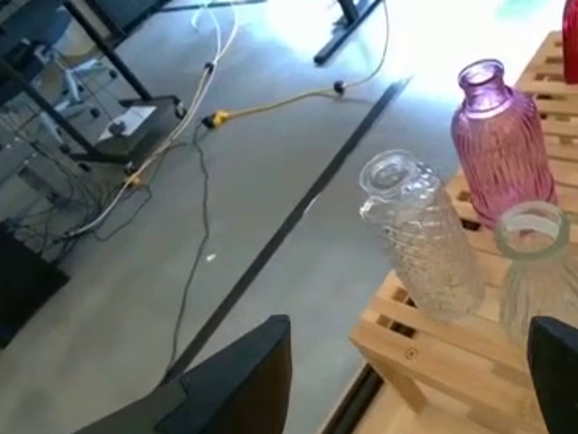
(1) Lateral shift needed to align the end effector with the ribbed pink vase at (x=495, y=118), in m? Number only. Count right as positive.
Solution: 0.076
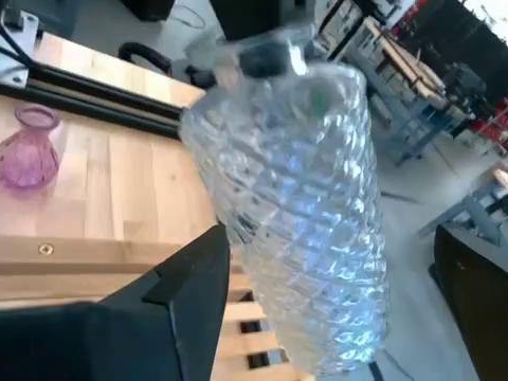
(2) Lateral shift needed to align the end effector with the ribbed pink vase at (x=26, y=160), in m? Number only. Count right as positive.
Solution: -0.317
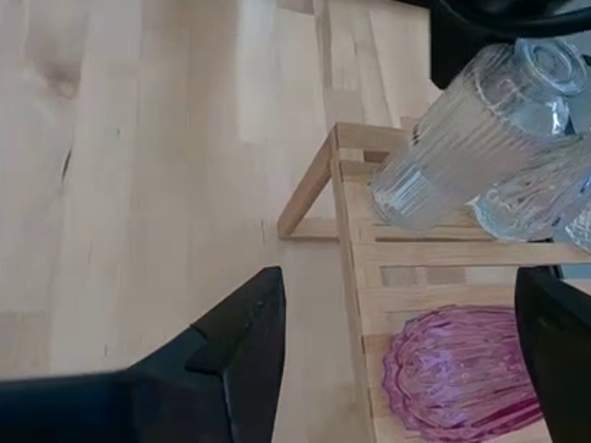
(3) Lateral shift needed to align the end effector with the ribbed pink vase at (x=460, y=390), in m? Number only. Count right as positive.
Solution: 0.040
